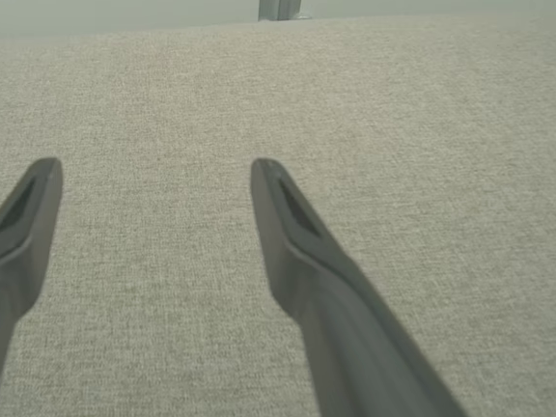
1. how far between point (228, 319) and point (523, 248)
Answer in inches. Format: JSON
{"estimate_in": 5.4}
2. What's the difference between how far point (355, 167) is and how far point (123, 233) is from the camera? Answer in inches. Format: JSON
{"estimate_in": 2.0}
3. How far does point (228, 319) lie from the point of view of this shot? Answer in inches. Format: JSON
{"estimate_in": 7.8}
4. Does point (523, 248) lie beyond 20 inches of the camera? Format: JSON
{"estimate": false}
